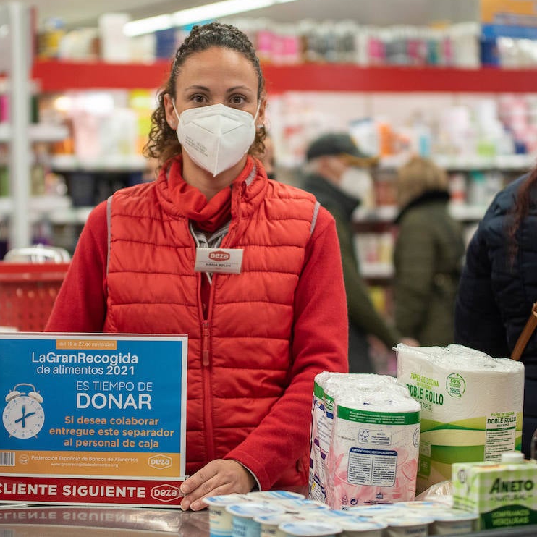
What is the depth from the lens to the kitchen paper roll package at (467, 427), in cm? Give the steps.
Edge pixels: (420, 346), (420, 492)
Physical span across the line of sight ≈ 24.4 cm
Span in the image = 492 − 346 = 146 px
Focal length ≈ 1070 px
Distance from the camera = focal length × physical span ÷ span in the image = 1070 × 24.4 ÷ 146 = 178.8 cm
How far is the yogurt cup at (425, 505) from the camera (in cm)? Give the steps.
Edge pixels: (393, 504), (451, 507)
Physical span across the line of sight ≈ 8.9 cm
Span in the image = √((451 − 393)² + (507 − 504)²) = 58 px
Distance from the camera = focal length × physical span ÷ span in the image = 1070 × 8.9 ÷ 58 = 164.2 cm
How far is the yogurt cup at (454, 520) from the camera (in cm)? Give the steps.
Edge pixels: (431, 525), (478, 525)
Physical span across the line of sight ≈ 7.0 cm
Span in the image = 478 − 431 = 47 px
Distance from the camera = focal length × physical span ÷ span in the image = 1070 × 7.0 ÷ 47 = 159.4 cm
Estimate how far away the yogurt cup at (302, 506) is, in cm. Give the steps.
Edge pixels: (282, 507), (327, 505)
Physical span across the line of sight ≈ 6.8 cm
Span in the image = √((327 − 282)² + (507 − 505)²) = 45 px
Distance from the camera = focal length × physical span ÷ span in the image = 1070 × 6.8 ÷ 45 = 161.7 cm
